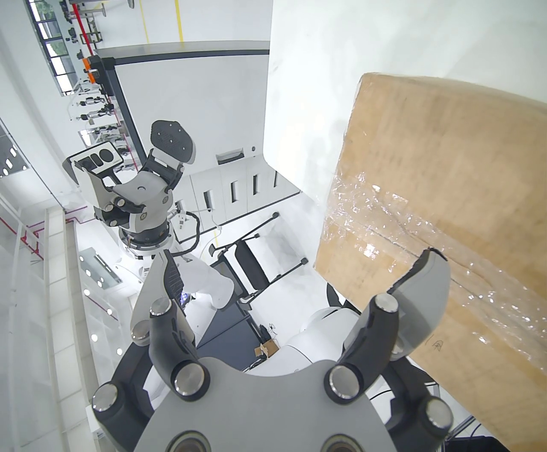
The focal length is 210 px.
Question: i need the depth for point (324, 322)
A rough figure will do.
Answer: 53 centimeters.

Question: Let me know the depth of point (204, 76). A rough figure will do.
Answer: 62 centimeters.

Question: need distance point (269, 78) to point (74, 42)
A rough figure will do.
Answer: 496 centimeters.

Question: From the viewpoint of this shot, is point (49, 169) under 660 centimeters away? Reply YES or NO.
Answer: YES.

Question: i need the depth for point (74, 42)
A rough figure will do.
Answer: 293 centimeters.

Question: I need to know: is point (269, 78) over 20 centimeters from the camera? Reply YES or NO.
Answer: YES.

